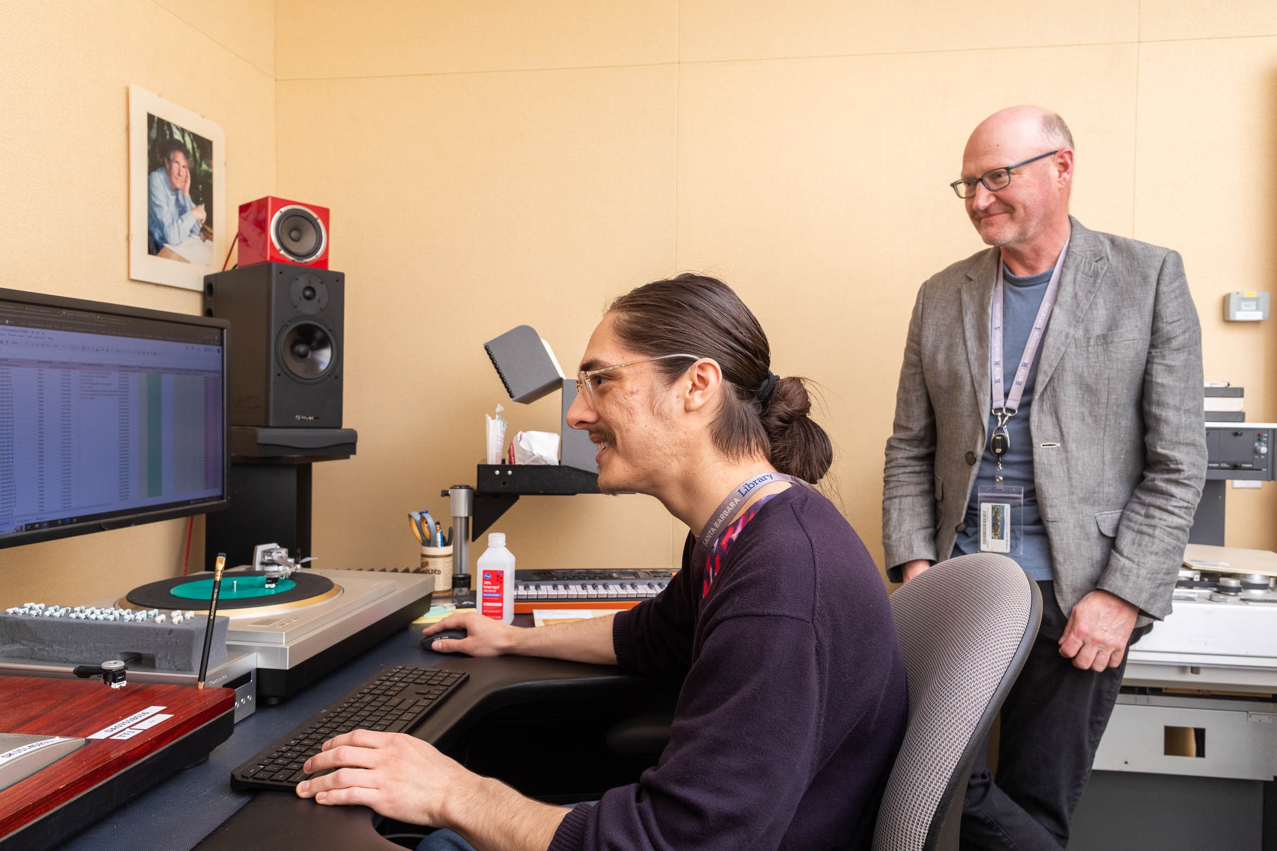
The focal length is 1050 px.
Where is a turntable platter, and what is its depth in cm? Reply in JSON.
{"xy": [233, 591], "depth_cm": 143.1}
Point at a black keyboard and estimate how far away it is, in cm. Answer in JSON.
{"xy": [346, 716], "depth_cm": 117.6}
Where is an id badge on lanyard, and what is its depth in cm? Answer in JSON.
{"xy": [1004, 408], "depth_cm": 171.6}
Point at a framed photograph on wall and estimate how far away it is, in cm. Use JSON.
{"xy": [173, 193], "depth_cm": 205.6}
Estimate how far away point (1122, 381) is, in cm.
165.8
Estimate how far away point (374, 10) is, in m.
2.44
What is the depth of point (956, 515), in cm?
175.0
